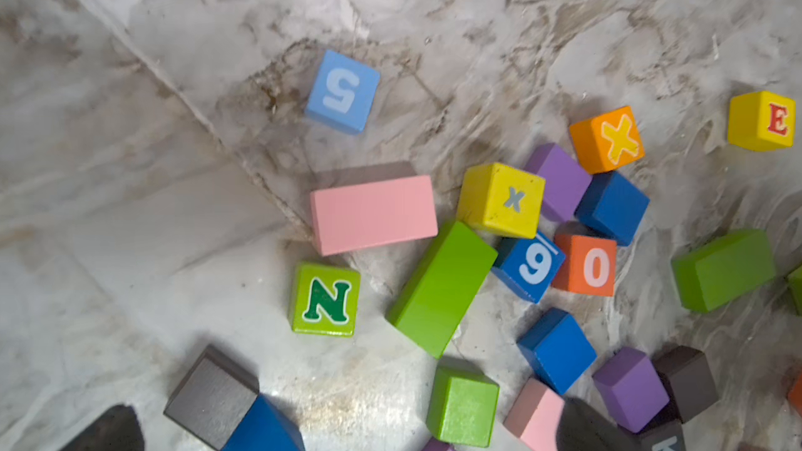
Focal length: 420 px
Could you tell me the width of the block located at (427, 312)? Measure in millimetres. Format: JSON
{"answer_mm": 32}
